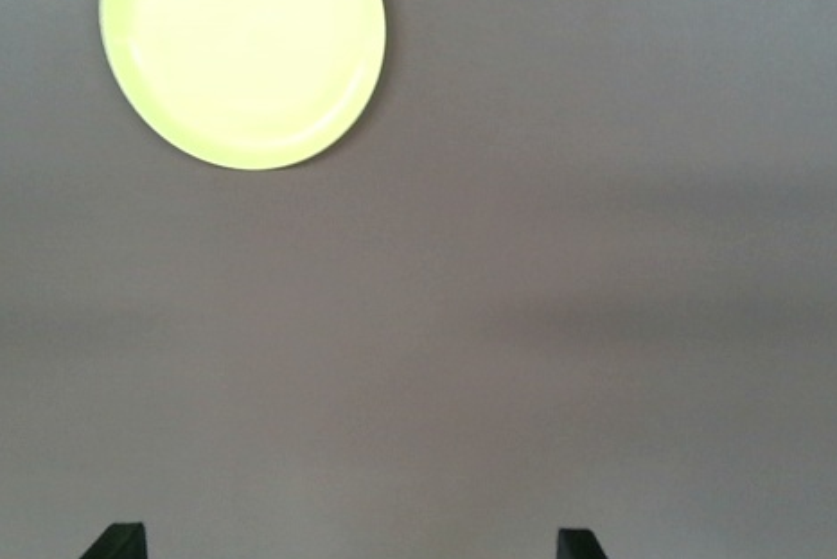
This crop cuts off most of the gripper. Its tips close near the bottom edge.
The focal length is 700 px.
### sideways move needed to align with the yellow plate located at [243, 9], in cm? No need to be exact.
Probably 9 centimetres to the left.

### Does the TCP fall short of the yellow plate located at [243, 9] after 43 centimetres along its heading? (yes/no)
No

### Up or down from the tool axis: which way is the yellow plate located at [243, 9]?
Go up.

